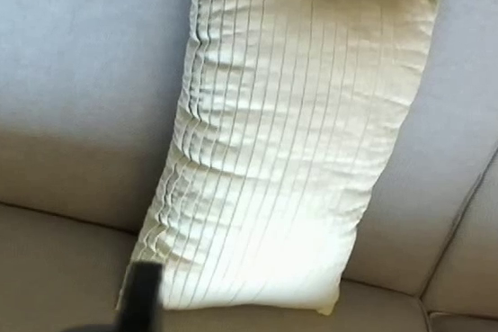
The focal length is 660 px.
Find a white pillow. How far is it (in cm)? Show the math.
Location: (307, 49)
Opposite edges: (176, 116), (390, 155)
Span in the image = sqrt((390 - 176)^2 + (155 - 116)^2) = 218 px
Real span: about 23.2 cm
Depth = focal length * real span / span in the image = 660 * 23.2 / 218 = 70.2 cm
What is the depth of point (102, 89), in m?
0.776
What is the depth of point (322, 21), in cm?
64.8
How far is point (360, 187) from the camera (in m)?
0.718
